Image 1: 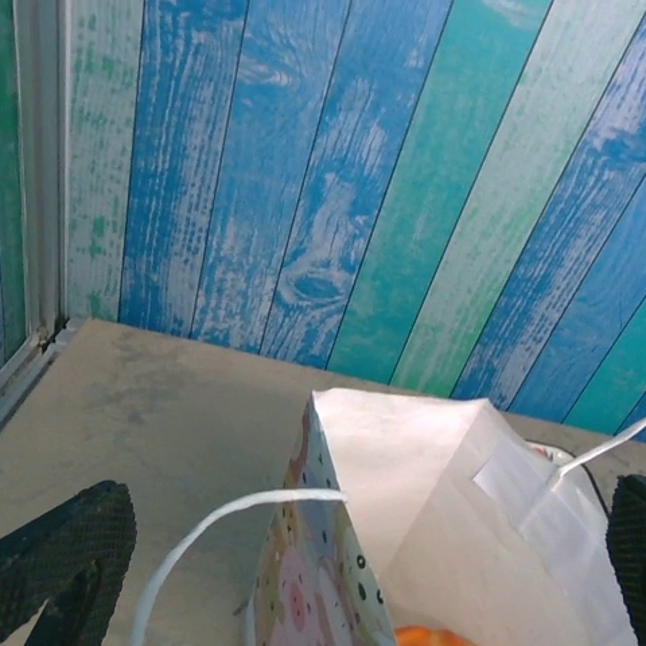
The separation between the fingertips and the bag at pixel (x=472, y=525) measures 10.7 inches.
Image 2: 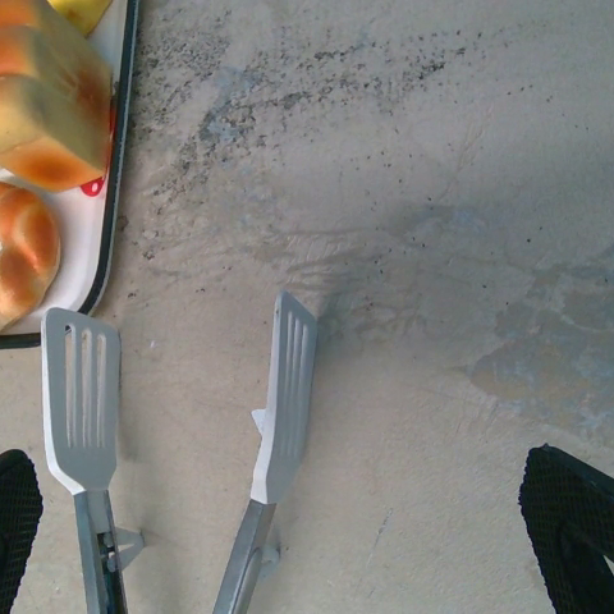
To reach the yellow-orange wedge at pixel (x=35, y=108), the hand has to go left.
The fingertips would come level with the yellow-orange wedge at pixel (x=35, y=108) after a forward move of 8.2 inches.
